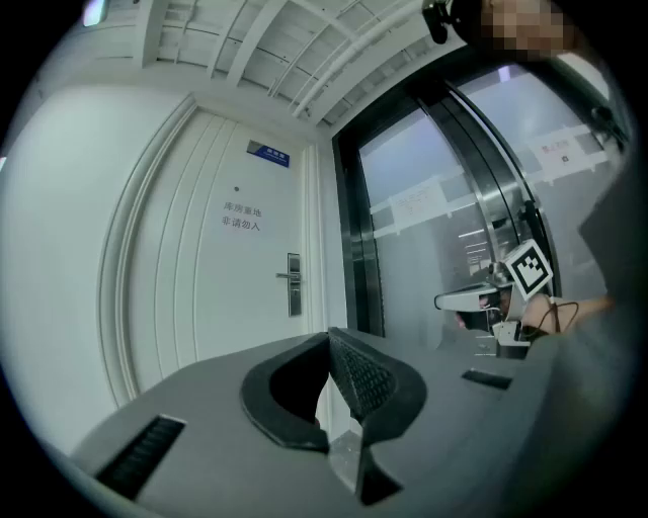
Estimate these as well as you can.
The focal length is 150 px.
- Report the depth value at the surface at x=350, y=271. Answer in a sentence.
- The distance between the camera and the surface at x=350, y=271 comes out to 40.6 inches.
- what is distance between the surface at x=440, y=284 and the surface at x=382, y=352
Answer in a sentence.
- Measured in 3D, the distance from the surface at x=440, y=284 to the surface at x=382, y=352 is 34.5 inches.
- Which has more distance from the camera: the surface at x=382, y=352 or the surface at x=263, y=268? Answer in a sentence.
- Comparing the surface at x=263, y=268 with the surface at x=382, y=352, the object at greater depth is the surface at x=263, y=268.
- Is it the surface at x=348, y=356 or the surface at x=348, y=292 that's farther from the camera? Answer in a sentence.
- Seen from the camera, of the surface at x=348, y=356 and the surface at x=348, y=292 the further one is the surface at x=348, y=292.
